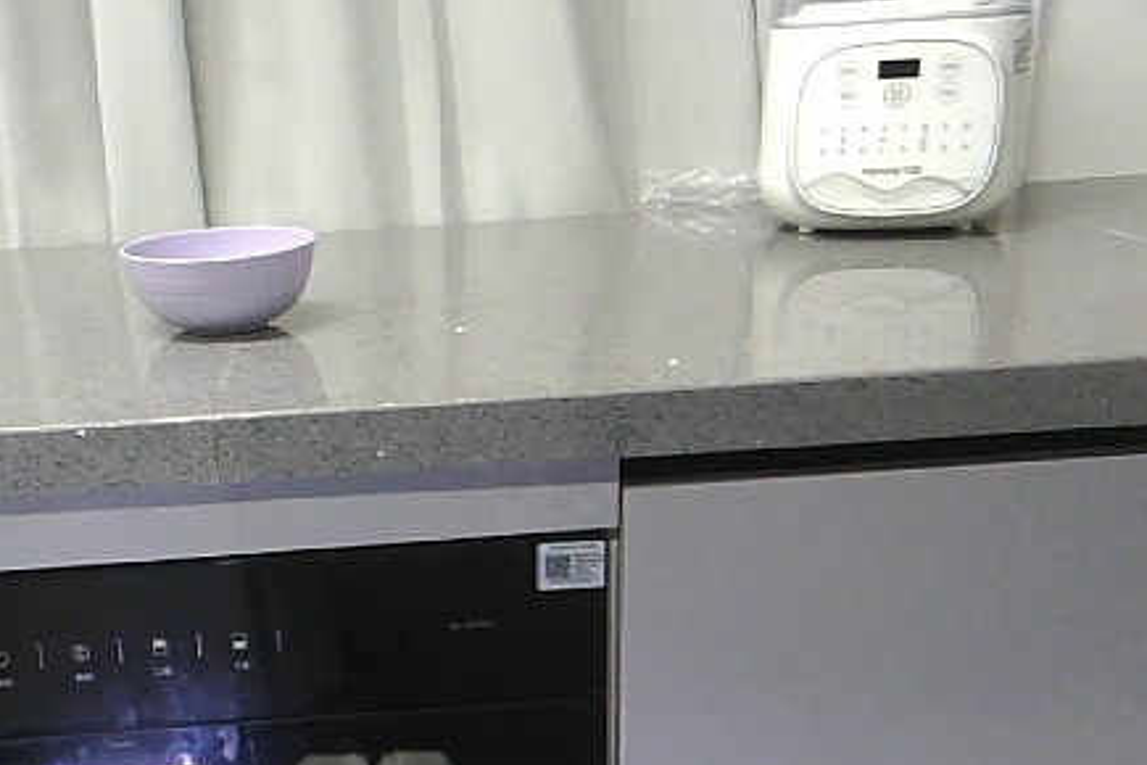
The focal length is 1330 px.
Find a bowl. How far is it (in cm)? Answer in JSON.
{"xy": [228, 278], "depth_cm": 84.4}
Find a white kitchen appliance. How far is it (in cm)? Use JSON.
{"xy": [900, 32], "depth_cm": 101.7}
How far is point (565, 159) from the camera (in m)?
1.31
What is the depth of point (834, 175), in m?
1.06
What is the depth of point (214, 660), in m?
0.79
